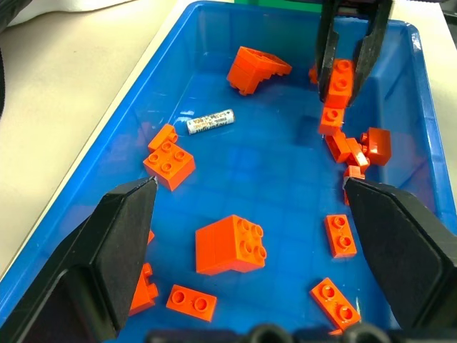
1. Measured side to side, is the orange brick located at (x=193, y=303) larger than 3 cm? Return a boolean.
False
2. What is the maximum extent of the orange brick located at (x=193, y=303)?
Around 2.9 cm.
